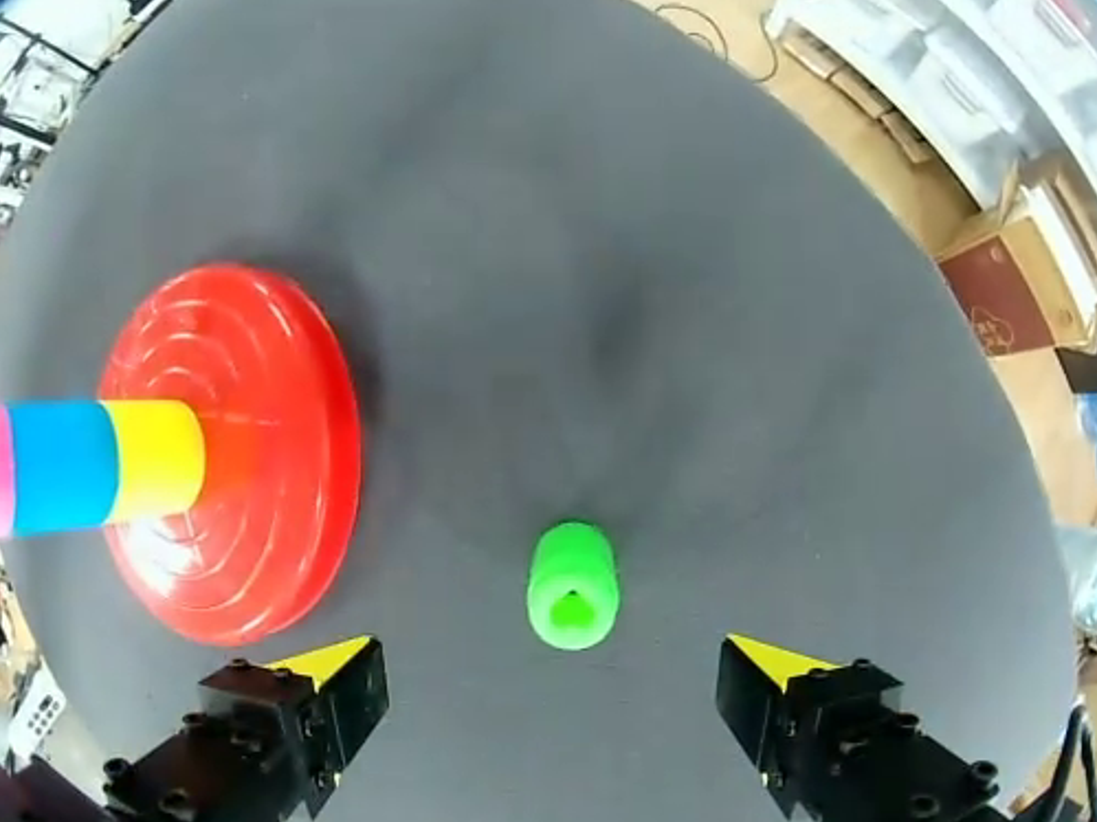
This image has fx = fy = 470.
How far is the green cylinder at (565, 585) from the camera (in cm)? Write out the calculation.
Physical size ~ 2.3 cm
Opposite edges: (528, 585), (616, 585)
Size in the image = 616 - 528 = 88 px
Distance from the camera = focal length * physical size / size in the image = 470 * 2.3 / 88 = 12.3 cm
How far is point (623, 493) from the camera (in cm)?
17.1
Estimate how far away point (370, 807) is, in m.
0.186
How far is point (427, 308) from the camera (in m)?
0.165
